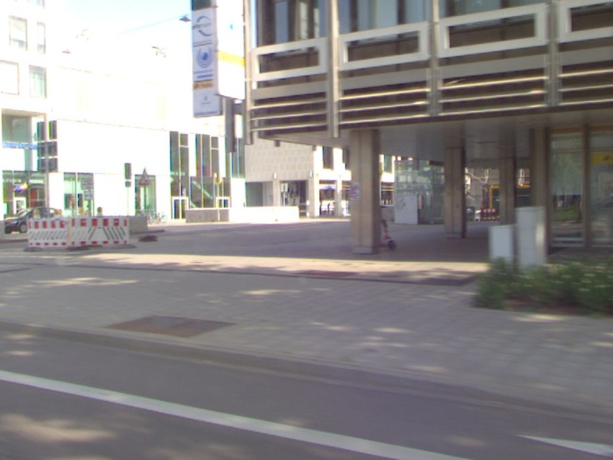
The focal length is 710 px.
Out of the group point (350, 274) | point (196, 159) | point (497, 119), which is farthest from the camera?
point (196, 159)

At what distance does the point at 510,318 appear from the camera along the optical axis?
922cm

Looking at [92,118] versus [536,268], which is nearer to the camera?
[536,268]

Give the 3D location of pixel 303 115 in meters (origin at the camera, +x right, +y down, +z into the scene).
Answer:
(-0.08, -2.70, 17.30)

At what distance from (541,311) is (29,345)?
21.6 feet

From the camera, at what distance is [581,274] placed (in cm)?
970

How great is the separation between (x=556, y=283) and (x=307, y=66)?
34.1ft

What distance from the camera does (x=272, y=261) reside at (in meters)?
17.2

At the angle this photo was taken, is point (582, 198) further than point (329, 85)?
Yes

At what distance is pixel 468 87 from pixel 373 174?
3802 millimetres

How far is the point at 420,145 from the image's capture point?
23.5 meters

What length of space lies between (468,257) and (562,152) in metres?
4.04

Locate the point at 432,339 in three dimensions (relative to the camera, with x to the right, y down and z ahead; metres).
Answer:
(1.39, 1.17, 7.93)

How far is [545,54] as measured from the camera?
15.6 m

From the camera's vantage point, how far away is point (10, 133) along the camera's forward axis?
2283 inches

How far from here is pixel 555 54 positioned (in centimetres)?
1446

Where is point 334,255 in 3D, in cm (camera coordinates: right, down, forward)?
(71, 64, 1829)

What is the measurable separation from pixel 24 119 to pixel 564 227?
1957 inches

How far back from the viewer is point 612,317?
30.3 ft

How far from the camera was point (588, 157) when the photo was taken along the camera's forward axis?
1818cm

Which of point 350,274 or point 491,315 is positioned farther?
point 350,274

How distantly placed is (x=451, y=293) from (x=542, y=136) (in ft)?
29.3

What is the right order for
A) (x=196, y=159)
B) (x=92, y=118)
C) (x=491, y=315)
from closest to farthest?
(x=491, y=315) → (x=92, y=118) → (x=196, y=159)
